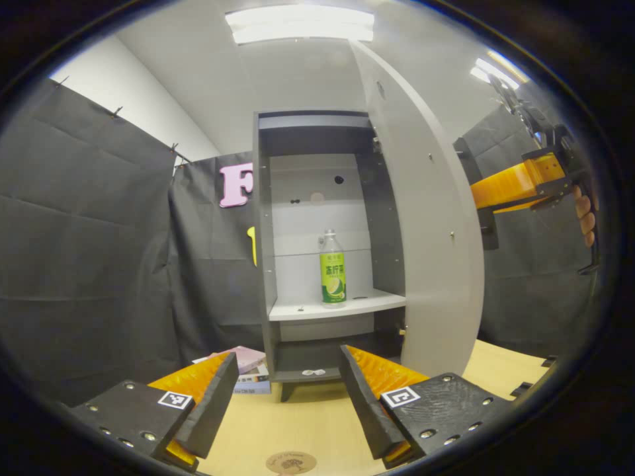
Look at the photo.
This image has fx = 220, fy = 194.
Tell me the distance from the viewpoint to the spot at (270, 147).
731 mm.

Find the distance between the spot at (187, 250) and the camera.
1081 mm.

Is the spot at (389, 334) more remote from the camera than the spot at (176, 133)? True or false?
False.

